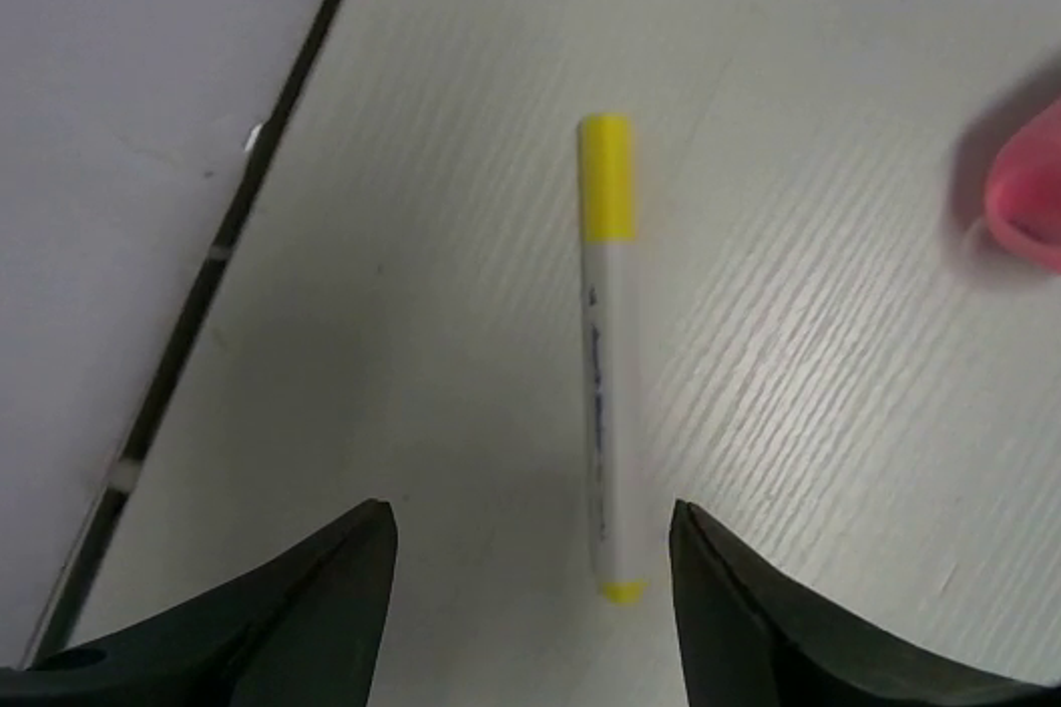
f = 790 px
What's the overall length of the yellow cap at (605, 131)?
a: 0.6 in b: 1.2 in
b

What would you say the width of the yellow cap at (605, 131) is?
0.5 in

